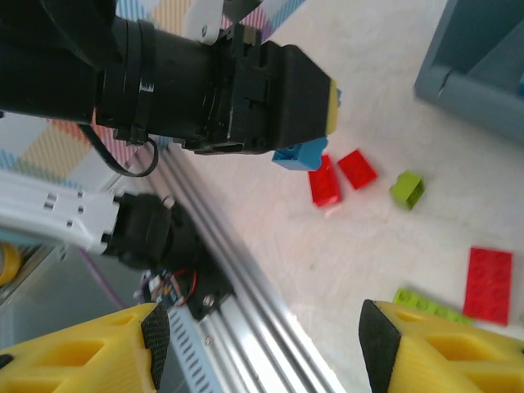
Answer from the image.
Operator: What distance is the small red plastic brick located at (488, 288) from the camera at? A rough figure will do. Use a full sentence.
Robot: The z-distance from the camera to the small red plastic brick located at (488, 288) is 28cm.
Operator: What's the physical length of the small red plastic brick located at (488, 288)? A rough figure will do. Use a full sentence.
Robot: The estimate for the length of the small red plastic brick located at (488, 288) is 6cm.
